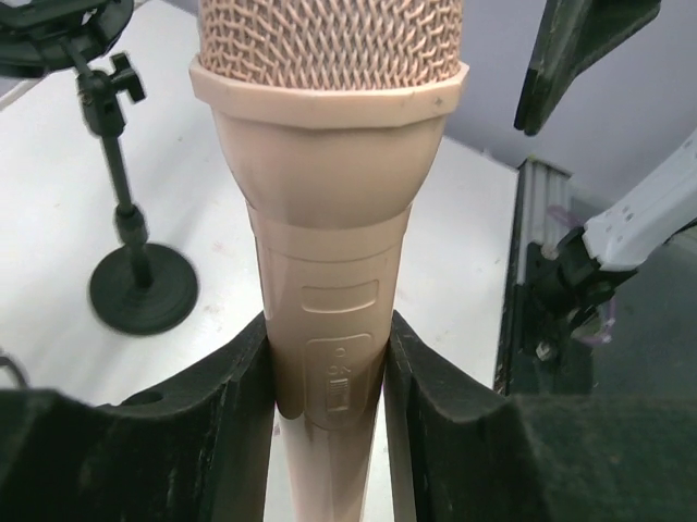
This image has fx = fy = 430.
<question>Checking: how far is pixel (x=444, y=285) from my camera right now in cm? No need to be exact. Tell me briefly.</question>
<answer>About 60cm.</answer>
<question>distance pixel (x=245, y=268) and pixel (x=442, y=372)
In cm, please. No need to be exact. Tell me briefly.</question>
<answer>About 45cm apart.</answer>
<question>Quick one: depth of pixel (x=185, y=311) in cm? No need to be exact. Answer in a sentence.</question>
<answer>That's 46cm.</answer>
